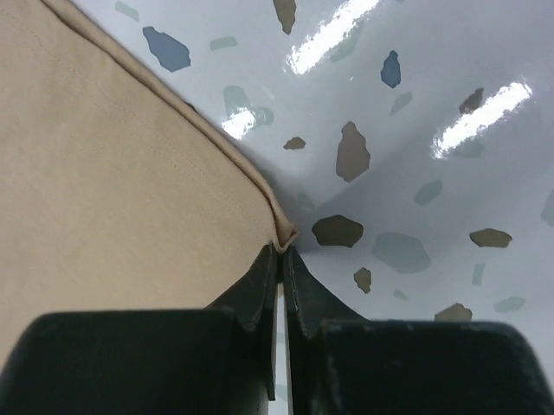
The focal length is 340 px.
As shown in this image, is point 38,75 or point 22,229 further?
point 22,229

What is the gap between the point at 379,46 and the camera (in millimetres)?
110

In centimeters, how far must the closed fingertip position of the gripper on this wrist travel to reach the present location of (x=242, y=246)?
1.8

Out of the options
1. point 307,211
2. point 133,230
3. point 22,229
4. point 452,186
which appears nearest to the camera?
point 452,186

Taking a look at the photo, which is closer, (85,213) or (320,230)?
(320,230)

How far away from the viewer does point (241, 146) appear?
0.139m

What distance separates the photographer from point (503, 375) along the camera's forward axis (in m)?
0.030

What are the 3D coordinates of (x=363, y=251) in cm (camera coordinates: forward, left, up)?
(14.4, -3.3, -1.6)

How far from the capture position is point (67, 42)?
137mm

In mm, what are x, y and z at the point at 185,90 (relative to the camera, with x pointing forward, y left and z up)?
(136, 39, 49)

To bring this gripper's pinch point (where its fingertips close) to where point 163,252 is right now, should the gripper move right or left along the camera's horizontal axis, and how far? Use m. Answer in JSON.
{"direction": "left", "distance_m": 0.058}

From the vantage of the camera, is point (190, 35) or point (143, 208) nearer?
point (190, 35)

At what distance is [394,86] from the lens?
114 mm

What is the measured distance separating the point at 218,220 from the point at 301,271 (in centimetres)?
5.7

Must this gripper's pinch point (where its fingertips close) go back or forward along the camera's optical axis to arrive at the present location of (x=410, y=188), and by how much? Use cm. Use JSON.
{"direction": "back", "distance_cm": 2.2}

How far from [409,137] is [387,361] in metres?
0.104

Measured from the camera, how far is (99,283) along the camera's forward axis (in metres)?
0.190

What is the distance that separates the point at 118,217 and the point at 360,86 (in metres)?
0.126

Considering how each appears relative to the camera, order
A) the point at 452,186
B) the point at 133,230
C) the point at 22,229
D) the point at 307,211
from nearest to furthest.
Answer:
1. the point at 452,186
2. the point at 307,211
3. the point at 133,230
4. the point at 22,229

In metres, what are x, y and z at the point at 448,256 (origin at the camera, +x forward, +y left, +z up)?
(0.134, -0.065, -0.017)

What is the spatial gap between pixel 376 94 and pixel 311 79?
0.024 metres

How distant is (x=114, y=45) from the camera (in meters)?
0.134

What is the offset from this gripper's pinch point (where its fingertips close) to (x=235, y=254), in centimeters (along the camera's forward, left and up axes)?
(0.7, 2.1, -0.1)

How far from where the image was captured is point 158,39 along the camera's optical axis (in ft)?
0.426

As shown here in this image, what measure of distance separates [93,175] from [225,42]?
8.8 centimetres

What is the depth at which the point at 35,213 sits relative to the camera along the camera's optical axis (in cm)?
18.2

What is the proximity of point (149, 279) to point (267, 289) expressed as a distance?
0.106 meters
